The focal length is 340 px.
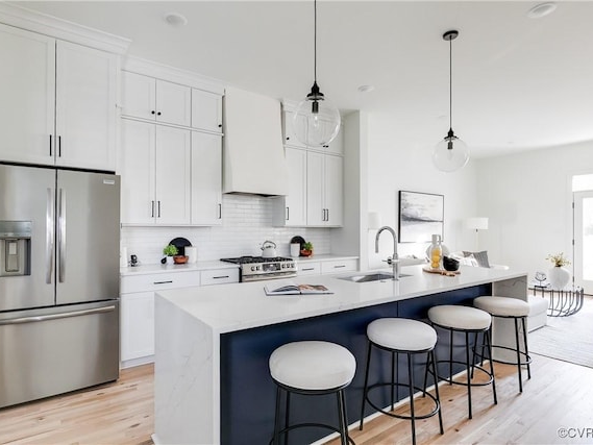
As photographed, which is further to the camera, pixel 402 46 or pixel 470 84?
pixel 470 84

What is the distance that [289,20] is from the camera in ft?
8.60

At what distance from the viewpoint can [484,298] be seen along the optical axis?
9.42 ft

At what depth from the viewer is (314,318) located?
1.93 meters

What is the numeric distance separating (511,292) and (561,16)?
89.7 inches

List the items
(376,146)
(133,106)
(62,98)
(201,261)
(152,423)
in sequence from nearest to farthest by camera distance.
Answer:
(152,423), (62,98), (133,106), (201,261), (376,146)

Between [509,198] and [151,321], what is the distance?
7575mm

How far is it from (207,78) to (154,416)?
10.3 feet

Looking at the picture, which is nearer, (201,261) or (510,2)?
(510,2)

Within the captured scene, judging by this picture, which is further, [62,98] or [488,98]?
[488,98]

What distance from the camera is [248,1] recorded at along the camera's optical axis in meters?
2.40

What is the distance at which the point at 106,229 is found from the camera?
9.00 ft

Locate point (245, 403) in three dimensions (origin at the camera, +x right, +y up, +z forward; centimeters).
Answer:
(-25, -89, 168)

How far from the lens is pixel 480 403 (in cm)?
250

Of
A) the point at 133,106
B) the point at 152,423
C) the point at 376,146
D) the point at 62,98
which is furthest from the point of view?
the point at 376,146

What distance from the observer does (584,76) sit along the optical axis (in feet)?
11.9

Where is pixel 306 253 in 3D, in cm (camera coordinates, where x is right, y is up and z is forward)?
(14, -42, 463)

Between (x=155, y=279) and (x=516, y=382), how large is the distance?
125 inches

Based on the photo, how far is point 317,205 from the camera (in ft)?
15.3

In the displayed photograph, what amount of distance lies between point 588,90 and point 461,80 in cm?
159

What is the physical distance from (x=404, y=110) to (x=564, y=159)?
4259mm

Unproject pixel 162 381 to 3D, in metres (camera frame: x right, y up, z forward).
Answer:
(-0.75, -0.89, 1.91)

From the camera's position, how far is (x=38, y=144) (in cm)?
258
